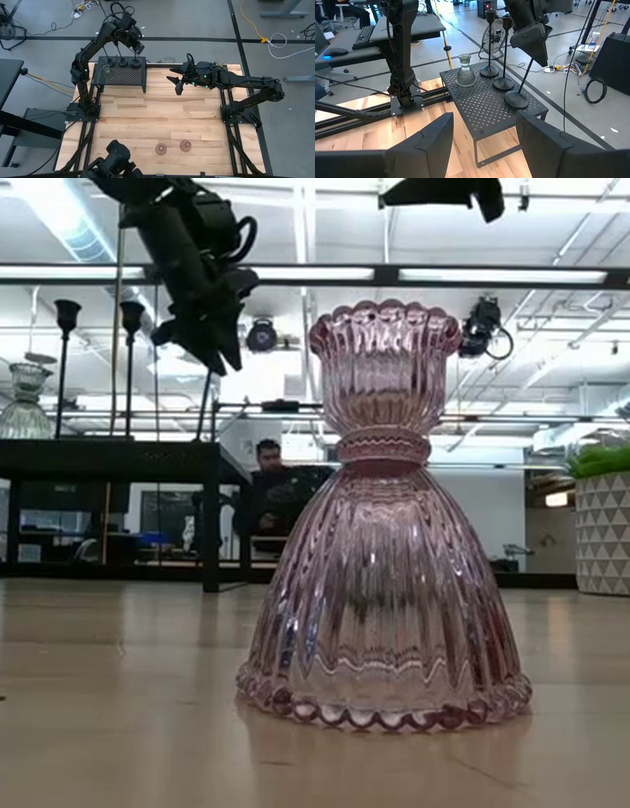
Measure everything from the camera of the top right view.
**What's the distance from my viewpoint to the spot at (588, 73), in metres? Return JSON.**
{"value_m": 2.260}

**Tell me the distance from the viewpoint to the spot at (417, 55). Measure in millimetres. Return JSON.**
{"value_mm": 3027}

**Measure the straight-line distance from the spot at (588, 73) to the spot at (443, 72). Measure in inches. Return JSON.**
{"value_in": 96.3}

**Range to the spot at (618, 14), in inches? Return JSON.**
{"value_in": 162.7}

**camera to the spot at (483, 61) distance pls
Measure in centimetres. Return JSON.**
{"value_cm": 273.8}

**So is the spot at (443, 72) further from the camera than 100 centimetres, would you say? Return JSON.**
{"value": false}

